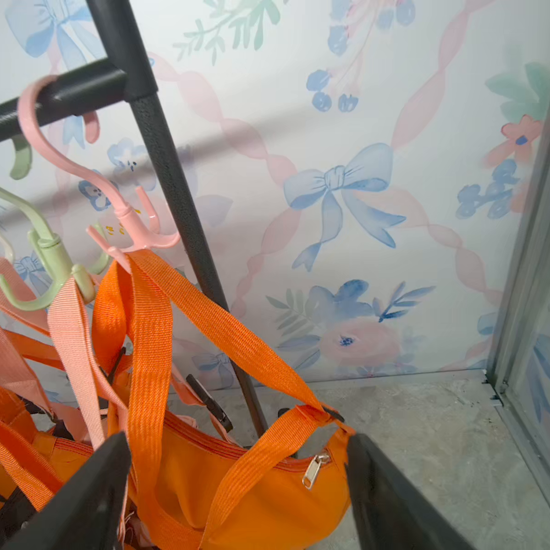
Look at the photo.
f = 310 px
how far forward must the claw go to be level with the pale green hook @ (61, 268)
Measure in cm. 13.4 cm
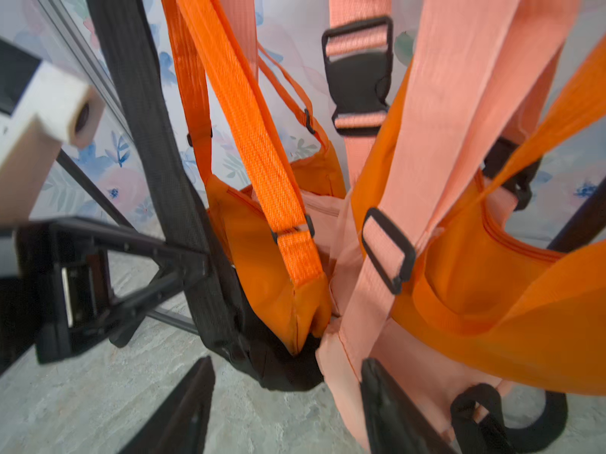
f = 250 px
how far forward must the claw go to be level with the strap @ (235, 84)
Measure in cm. 9.0 cm
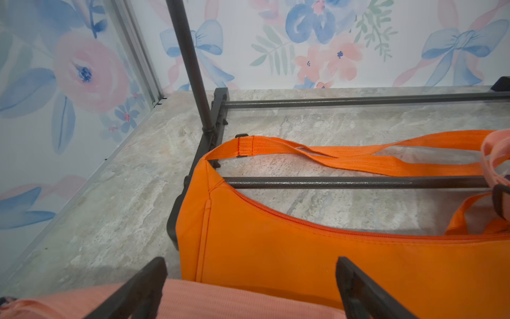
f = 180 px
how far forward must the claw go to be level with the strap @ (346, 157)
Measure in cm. 14.7 cm
